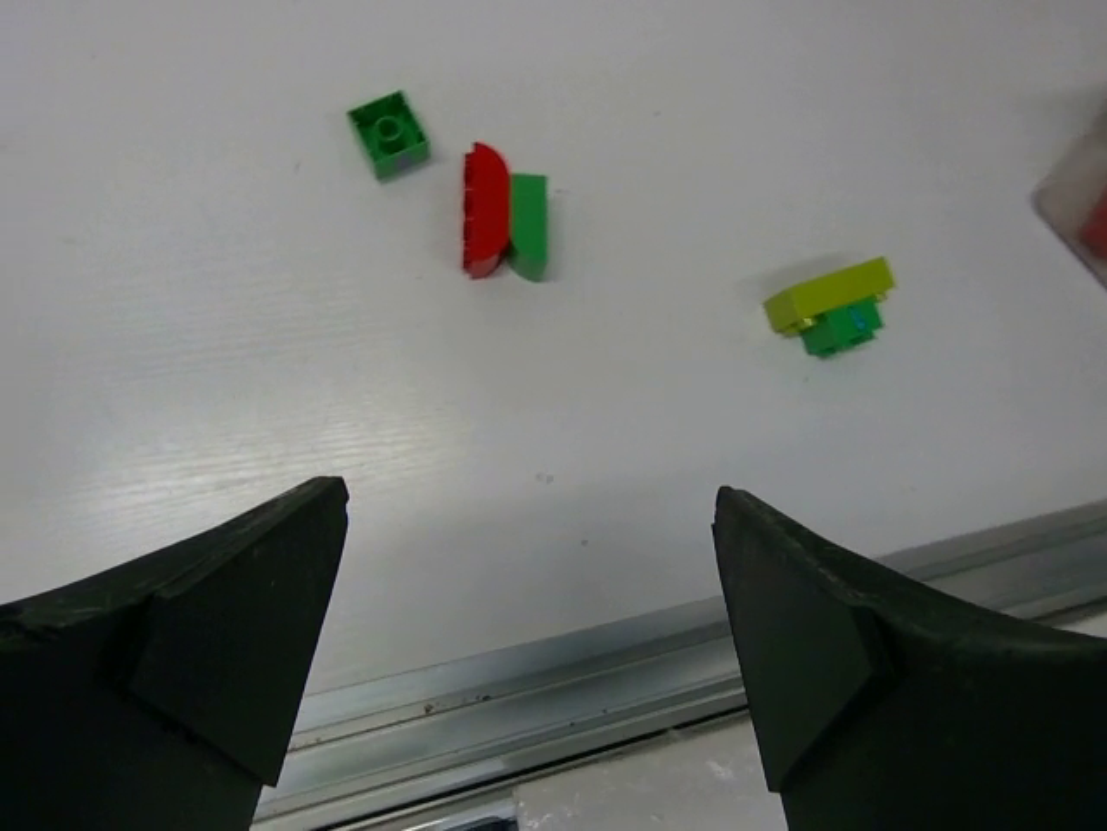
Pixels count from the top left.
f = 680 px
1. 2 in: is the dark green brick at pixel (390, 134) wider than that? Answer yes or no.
no
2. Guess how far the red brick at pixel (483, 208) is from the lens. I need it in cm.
34.0 cm
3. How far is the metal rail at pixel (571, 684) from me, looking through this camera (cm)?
36.1 cm
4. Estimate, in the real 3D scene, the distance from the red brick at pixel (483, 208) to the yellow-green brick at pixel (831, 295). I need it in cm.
19.2 cm
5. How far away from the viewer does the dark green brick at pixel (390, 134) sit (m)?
0.357 m
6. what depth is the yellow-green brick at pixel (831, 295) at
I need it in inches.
14.5 in
